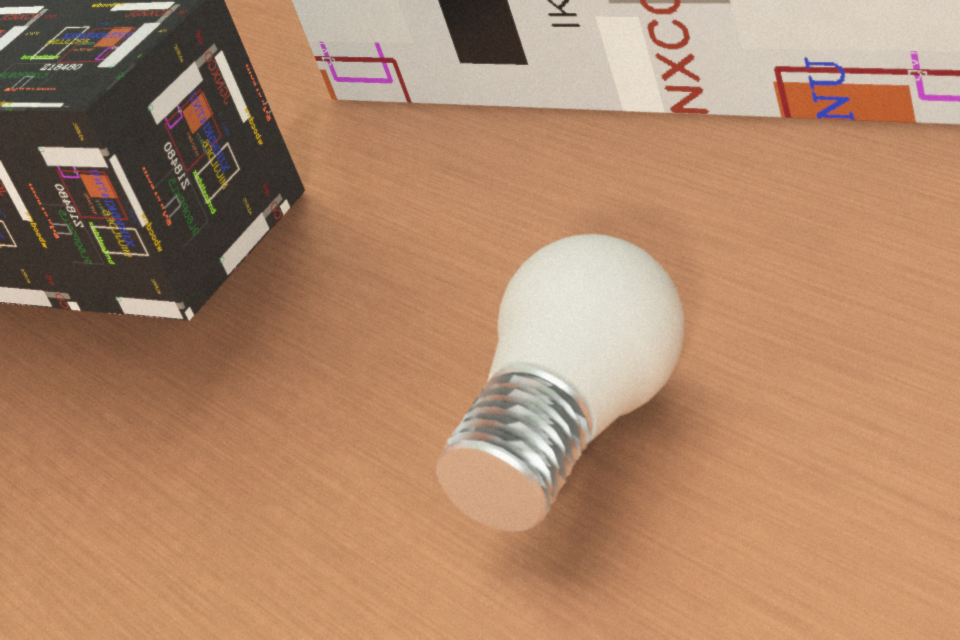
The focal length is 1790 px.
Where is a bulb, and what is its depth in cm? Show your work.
Location: (561, 374)
Endpoints: (444, 489), (652, 258)
Size in the image = √((652 - 444)² + (489 - 258)²) = 311 px
True size ≈ 7.0 cm
Distance = focal length · true size / size in the image = 1790 · 7.0 / 311 = 40.3 cm
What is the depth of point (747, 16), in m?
0.472
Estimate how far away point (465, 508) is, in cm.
37.6
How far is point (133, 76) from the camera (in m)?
0.471
